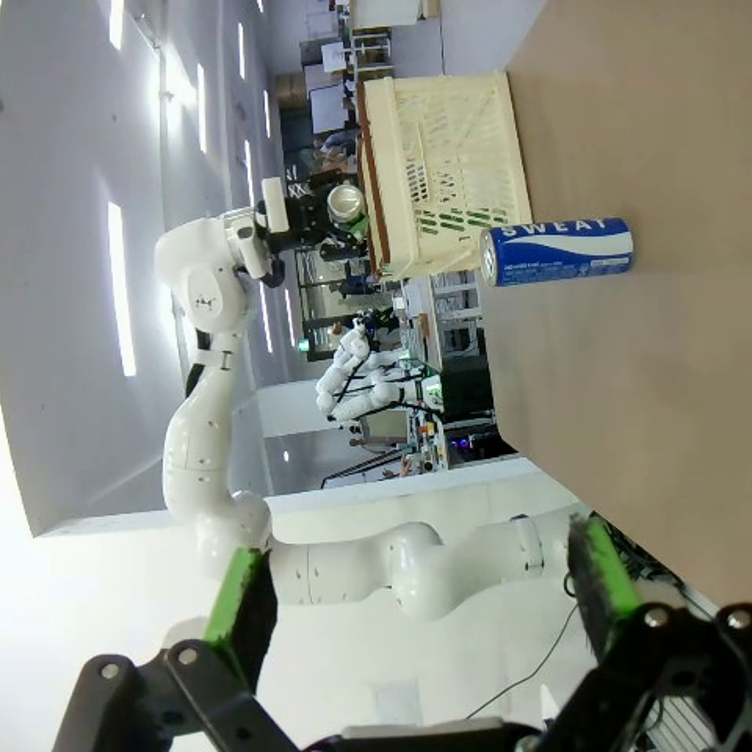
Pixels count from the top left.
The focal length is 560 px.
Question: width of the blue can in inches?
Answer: The estimated width of the blue can is 1.9 in.

